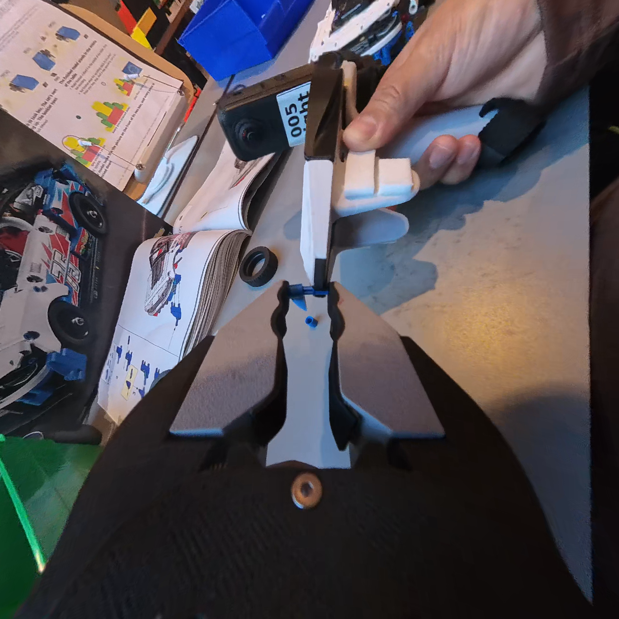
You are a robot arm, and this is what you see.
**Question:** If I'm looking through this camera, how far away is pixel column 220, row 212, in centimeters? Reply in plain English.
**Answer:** Pixel column 220, row 212 has a depth from the camera of 32.8 centimetres.

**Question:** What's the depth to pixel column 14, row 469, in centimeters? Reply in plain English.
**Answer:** Pixel column 14, row 469 appears at a camera distance of 19.6 centimetres.

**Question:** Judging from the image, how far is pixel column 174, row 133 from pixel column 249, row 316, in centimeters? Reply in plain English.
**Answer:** The real-world distance between pixel column 174, row 133 and pixel column 249, row 316 is approximately 57.3 centimetres.

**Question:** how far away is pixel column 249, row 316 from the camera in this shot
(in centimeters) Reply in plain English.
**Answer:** The estimated depth of pixel column 249, row 316 from the camera is 10.4 centimetres.

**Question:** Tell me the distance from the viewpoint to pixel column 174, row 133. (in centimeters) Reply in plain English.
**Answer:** The camera is separated from pixel column 174, row 133 by 49.9 centimetres.

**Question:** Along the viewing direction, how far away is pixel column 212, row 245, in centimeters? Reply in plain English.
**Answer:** Seen from the camera, pixel column 212, row 245 lies at a depth of 28.6 centimetres.

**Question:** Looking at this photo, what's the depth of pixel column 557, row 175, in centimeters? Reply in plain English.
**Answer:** The distance between the lens and pixel column 557, row 175 is 15.8 centimetres.

